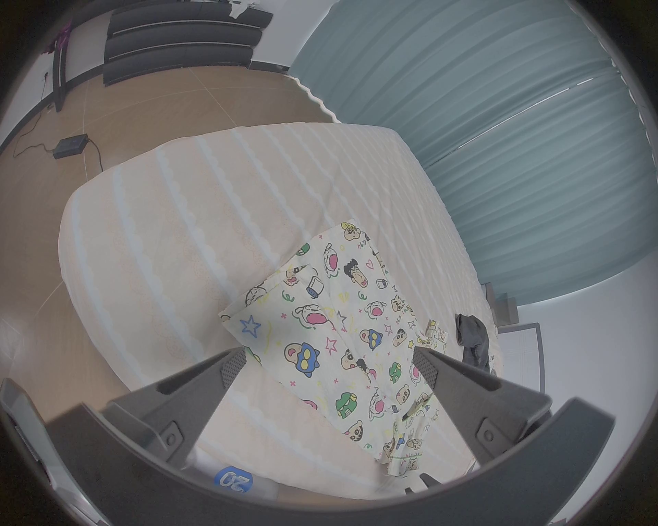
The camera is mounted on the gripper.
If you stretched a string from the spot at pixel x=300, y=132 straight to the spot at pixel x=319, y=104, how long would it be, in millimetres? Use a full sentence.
The direct distance between the spot at pixel x=300, y=132 and the spot at pixel x=319, y=104 works out to 1667 mm.

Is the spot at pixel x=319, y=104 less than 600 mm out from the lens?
no

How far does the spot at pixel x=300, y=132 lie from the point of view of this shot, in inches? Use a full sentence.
The range from the camera to the spot at pixel x=300, y=132 is 15.8 in.

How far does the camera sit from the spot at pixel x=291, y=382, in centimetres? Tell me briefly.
The spot at pixel x=291, y=382 sits 20.8 cm from the camera.

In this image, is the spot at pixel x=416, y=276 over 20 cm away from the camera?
yes

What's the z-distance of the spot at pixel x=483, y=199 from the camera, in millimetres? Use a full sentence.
Along the camera's viewing axis, the spot at pixel x=483, y=199 is 1073 mm out.

